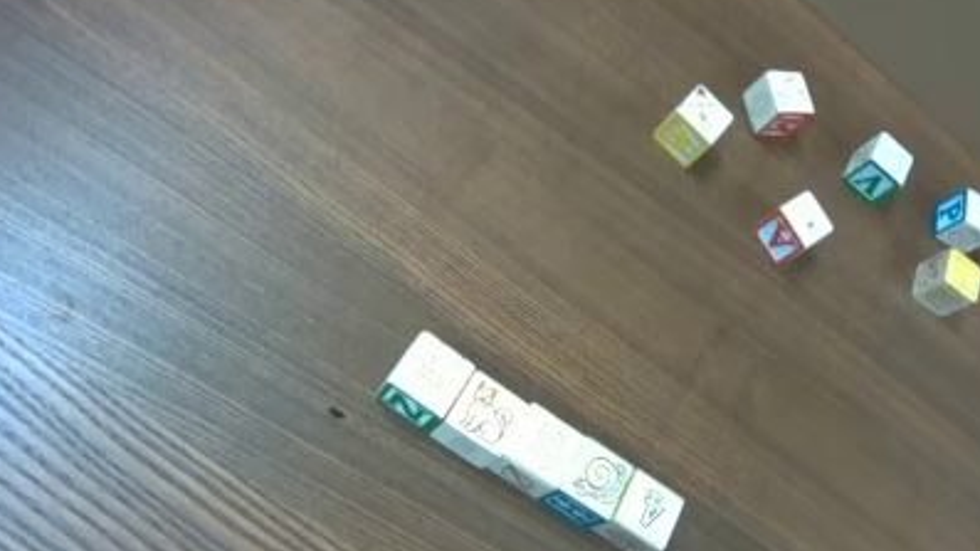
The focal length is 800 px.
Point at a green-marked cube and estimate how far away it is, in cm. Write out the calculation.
Pixel: (423, 384)
Edges: (402, 416), (448, 348)
Apparent size = sqrt((448 - 402)^2 + (416 - 348)^2) = 82 px
Physical size: about 3.7 cm
Depth = focal length * physical size / apparent size = 800 * 3.7 / 82 = 36.1 cm
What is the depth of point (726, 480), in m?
0.44
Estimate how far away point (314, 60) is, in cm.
40.6
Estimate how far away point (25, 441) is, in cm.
30.8
